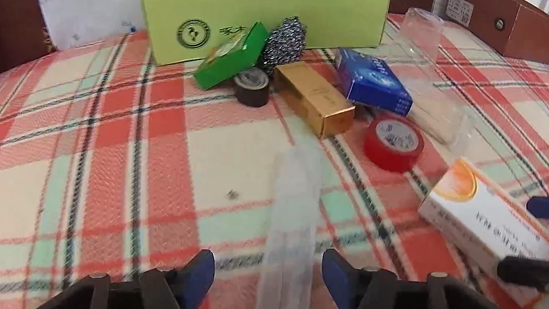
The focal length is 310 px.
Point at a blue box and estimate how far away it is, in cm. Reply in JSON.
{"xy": [370, 82], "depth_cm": 23.0}
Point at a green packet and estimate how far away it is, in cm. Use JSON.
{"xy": [234, 56], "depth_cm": 24.2}
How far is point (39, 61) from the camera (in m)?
0.348
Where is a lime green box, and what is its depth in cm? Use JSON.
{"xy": [195, 3], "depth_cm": 26.0}
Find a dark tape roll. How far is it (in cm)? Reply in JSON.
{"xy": [251, 82], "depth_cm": 25.7}
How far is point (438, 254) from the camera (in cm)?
17.4
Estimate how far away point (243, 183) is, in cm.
20.9
